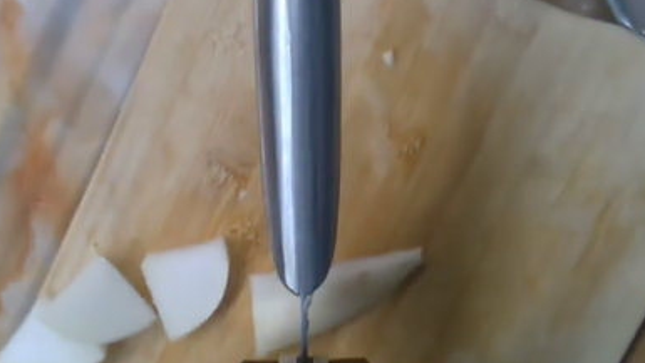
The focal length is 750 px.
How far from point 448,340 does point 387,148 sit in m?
0.088

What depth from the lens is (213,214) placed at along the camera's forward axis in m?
0.311

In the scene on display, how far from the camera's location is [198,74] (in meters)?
0.301

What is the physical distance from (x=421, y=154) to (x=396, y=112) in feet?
0.067

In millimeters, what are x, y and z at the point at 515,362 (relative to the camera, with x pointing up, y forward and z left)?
(-78, 329, -83)

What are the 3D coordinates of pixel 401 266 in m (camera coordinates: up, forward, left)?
(-0.036, 0.317, -0.033)

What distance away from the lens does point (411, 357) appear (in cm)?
32.7

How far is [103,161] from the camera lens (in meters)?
0.308

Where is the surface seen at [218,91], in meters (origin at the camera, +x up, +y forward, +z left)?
(0.036, 0.302, 0.042)

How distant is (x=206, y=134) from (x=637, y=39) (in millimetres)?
179

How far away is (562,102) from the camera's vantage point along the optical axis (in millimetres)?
309

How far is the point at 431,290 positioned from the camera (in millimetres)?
321

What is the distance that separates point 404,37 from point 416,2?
0.014 metres

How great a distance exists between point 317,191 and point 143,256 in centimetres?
17.8

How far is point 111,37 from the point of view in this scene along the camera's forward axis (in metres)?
0.312

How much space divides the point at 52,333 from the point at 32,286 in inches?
1.49

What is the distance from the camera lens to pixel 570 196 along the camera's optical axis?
1.039 ft

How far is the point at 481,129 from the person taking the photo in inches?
12.20
